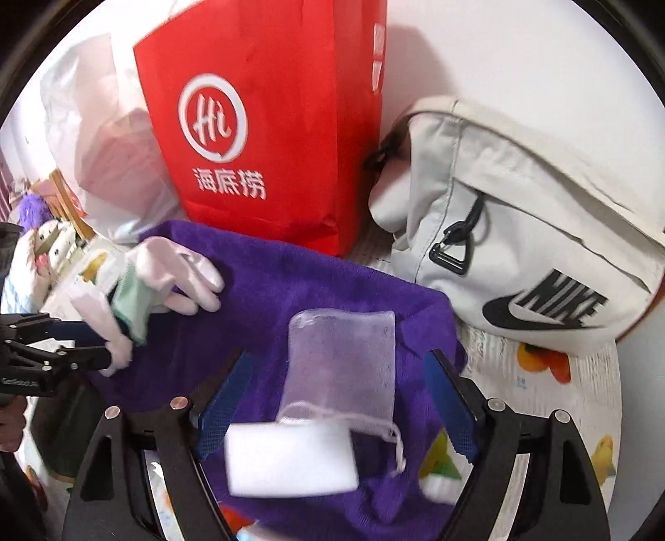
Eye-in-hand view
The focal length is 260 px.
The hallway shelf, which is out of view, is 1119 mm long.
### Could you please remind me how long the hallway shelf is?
The hallway shelf is 1119 mm long.

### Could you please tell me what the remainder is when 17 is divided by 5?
The remainder is 2 when 17 is divided by 5.

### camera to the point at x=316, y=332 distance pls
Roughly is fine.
Around 0.20 metres.

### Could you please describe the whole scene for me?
A purple towel is spread on a surface covered with a patterned cloth, and on it are a white block, a mesh drawstring pouch and a pale glove with a green cuff. Behind it stand a red paper bag with white lettering, a whitish plastic bag and an off-white bag with a black logo. Black gripper jaws with blue pads reach in from the bottom, and another black gripper is partly visible at the left.

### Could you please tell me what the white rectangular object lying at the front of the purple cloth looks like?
A white sponge-like block

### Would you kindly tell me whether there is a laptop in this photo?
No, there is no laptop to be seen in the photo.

